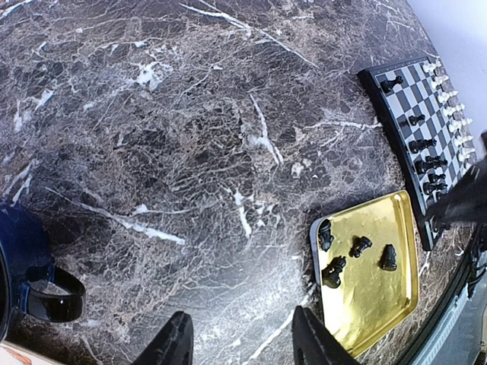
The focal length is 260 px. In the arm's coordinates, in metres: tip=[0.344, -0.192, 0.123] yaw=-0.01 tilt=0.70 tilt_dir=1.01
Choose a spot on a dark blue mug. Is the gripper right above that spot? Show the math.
Dark blue mug: pixel (26, 258)
Spot straight below the gripper: (185, 275)
Gap right in the image: about -0.102 m
Gap up in the image: about 0.017 m
Image right, in the arm's axes = (cos(yaw), sin(yaw)) = (cos(-0.01), sin(-0.01)) = (1.000, -0.010)
Image up, in the arm's axes = (-sin(yaw), cos(yaw)) = (0.010, 1.000)
Move = gap right * image right + gap up * image up = -0.102 * (1.000, -0.010) + 0.017 * (0.010, 1.000) = (-0.102, 0.018) m
New position = tip + move = (0.344, -0.192) + (-0.102, 0.018) = (0.242, -0.174) m
Length of the move = sqrt((-0.102)^2 + 0.018^2) = 0.104 m
Lined up (within 0.02 m)? 0.104 >= 0.02, so no
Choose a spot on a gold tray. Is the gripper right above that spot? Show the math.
Gold tray: pixel (374, 298)
Spot straight below the gripper: (185, 275)
Gap right in the image: about 0.222 m
Gap up in the image: about -0.059 m
Image right, in the arm's axes = (cos(yaw), sin(yaw)) = (cos(-0.01), sin(-0.01)) = (1.000, -0.010)
Image up, in the arm's axes = (-sin(yaw), cos(yaw)) = (0.010, 1.000)
Move = gap right * image right + gap up * image up = 0.222 * (1.000, -0.010) + (-0.059) * (0.010, 1.000) = (0.221, -0.061) m
New position = tip + move = (0.344, -0.192) + (0.221, -0.061) = (0.565, -0.253) m
Length of the move = sqrt(0.221^2 + (-0.061)^2) = 0.229 m
Lined up (within 0.02 m)? 0.229 >= 0.02, so no
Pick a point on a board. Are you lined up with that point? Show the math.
Board: pixel (412, 98)
Spot straight below the gripper: (185, 275)
Gap right in the image: about 0.333 m
Gap up in the image: about 0.219 m
Image right, in the arm's axes = (cos(yaw), sin(yaw)) = (cos(-0.01), sin(-0.01)) = (1.000, -0.010)
Image up, in the arm's axes = (-sin(yaw), cos(yaw)) = (0.010, 1.000)
Move = gap right * image right + gap up * image up = 0.333 * (1.000, -0.010) + 0.219 * (0.010, 1.000) = (0.335, 0.216) m
New position = tip + move = (0.344, -0.192) + (0.335, 0.216) = (0.679, 0.024) m
Length of the move = sqrt(0.335^2 + 0.216^2) = 0.399 m
Lined up (within 0.02 m)? 0.399 >= 0.02, so no
